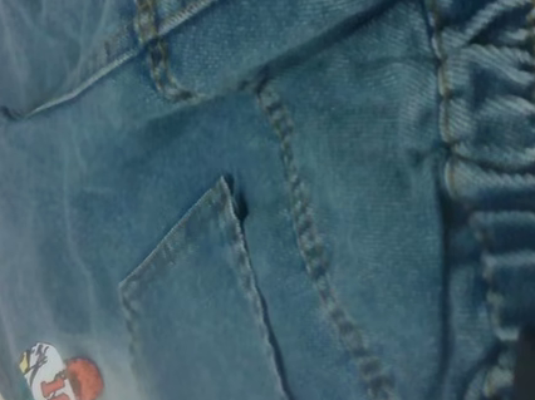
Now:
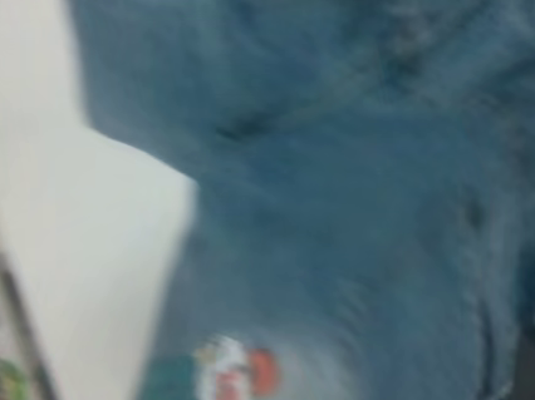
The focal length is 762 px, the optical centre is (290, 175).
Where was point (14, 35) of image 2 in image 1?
out of view
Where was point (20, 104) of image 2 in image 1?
out of view
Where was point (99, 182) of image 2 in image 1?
out of view
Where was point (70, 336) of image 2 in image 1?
out of view
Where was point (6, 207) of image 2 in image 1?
out of view
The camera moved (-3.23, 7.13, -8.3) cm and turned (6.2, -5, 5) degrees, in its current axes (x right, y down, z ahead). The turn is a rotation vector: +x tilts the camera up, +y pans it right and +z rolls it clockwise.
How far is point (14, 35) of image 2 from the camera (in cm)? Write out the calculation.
Same point in image 1: out of view, so can't triangulate
Depth by eye ≈ 73.5 cm
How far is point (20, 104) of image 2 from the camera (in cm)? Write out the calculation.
Same point in image 1: out of view, so can't triangulate
Depth by eye ≈ 77.2 cm
